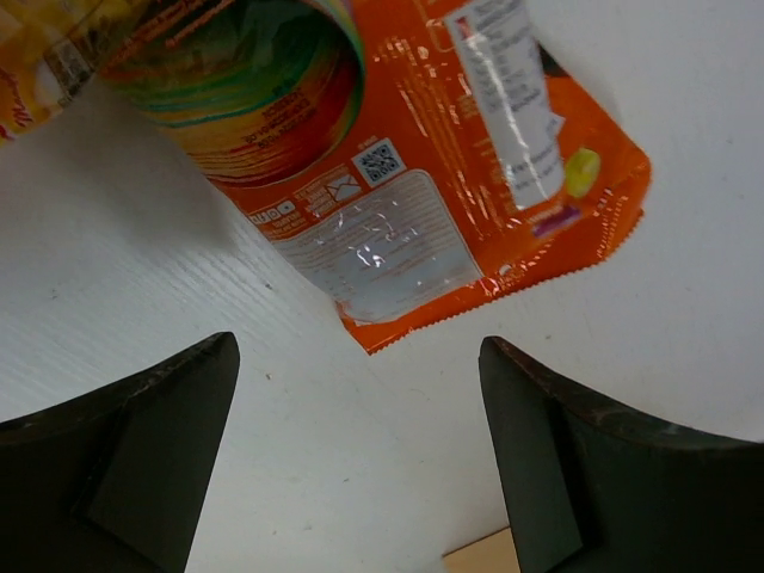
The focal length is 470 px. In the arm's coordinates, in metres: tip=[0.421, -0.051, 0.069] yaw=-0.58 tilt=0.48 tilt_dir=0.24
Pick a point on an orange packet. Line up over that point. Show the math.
Orange packet: pixel (475, 179)
Spot straight below the gripper: (336, 306)
Gap right in the picture ≈ 0.039 m
Gap up in the picture ≈ 0.048 m
Picture right, in the arm's axes = (cos(yaw), sin(yaw)) = (cos(-0.58), sin(-0.58)) = (0.836, -0.548)
Picture up, in the arm's axes = (-sin(yaw), cos(yaw)) = (0.548, 0.836)
Move = gap right · picture right + gap up · picture up = 0.039 · (0.836, -0.548) + 0.048 · (0.548, 0.836) = (0.059, 0.019) m
Target = tip + move = (0.421, -0.051) + (0.059, 0.019) = (0.480, -0.032) m
Length of the move = √(0.059² + 0.019²) = 0.062 m
Lined up to begin with (within 0.02 m)? 0.062 ≥ 0.02, so no
